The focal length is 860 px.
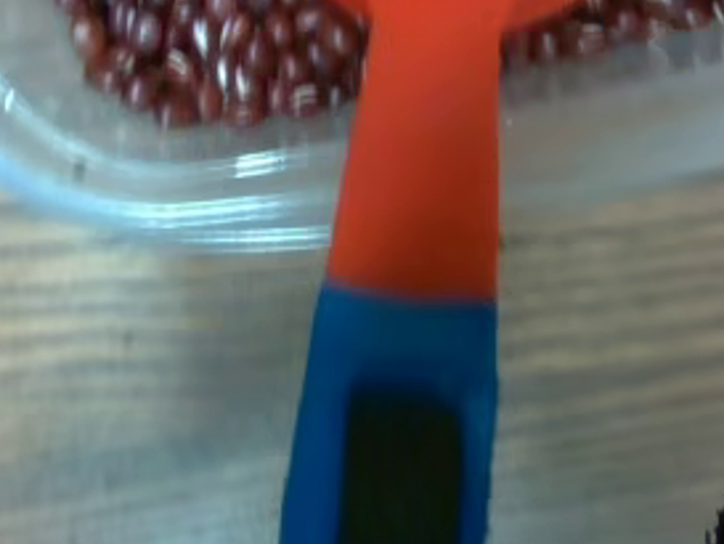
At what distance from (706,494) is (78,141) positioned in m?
0.159

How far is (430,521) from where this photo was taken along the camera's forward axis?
9.7cm

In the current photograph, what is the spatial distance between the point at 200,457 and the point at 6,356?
5.0cm

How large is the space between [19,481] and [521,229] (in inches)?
5.04

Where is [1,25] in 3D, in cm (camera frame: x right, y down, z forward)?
(-7.7, -5.2, 17.4)

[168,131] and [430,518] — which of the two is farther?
[168,131]

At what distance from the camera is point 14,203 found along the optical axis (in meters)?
0.184

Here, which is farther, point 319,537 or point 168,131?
point 168,131

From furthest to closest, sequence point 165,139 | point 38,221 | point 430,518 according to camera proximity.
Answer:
1. point 38,221
2. point 165,139
3. point 430,518

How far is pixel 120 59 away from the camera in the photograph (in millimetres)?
143

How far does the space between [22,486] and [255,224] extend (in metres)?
0.121

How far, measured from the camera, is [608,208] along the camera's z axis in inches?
7.32

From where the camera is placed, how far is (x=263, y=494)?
20.0 cm

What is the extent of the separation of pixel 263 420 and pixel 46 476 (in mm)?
53

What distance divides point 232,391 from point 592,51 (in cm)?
10.5

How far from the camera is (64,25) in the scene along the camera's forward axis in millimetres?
143

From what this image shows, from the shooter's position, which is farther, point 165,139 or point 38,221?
point 38,221

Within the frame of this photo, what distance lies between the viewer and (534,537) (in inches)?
7.99

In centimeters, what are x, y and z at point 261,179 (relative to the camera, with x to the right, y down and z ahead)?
(-1.3, -1.2, 11.1)

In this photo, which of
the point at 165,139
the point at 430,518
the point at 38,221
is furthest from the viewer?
the point at 38,221

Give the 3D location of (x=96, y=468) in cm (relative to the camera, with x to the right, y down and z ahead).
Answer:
(-6.1, 4.5, 19.8)

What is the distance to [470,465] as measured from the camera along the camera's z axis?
0.097m

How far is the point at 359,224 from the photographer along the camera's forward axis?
102 millimetres
